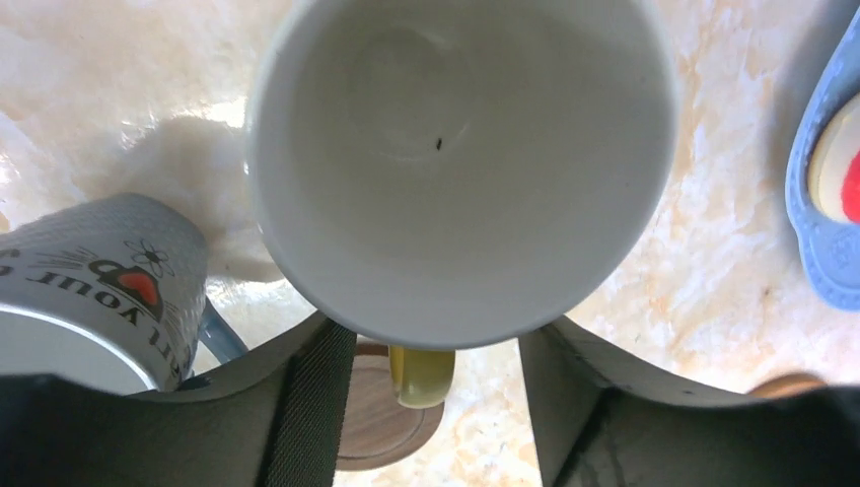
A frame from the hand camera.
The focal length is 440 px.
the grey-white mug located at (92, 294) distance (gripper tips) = 3.7 in
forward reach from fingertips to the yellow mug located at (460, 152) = 1.3 in
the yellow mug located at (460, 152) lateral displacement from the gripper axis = 0.3 in right
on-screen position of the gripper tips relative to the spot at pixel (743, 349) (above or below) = above
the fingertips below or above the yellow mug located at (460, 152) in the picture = below
